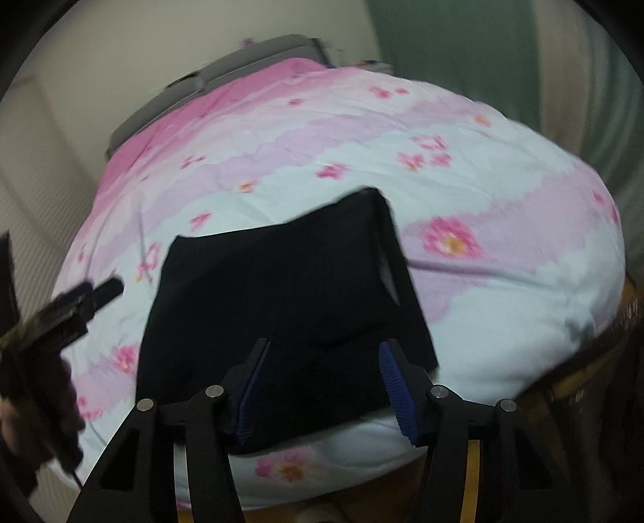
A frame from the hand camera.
- lens-to-black fabric pants at (278, 306) distance: 22 centimeters
- distance from the black fabric pants at (278, 306) to the pink-and-white flowered quilt at (483, 193): 34 centimeters
- distance the grey headboard at (226, 77) to pixel (469, 167): 183 centimeters
- pixel (158, 106) depth (from camera): 122 centimeters
- the grey headboard at (226, 77) camera range: 125 centimeters
- the pink-and-white flowered quilt at (483, 193) z-depth: 31 centimeters
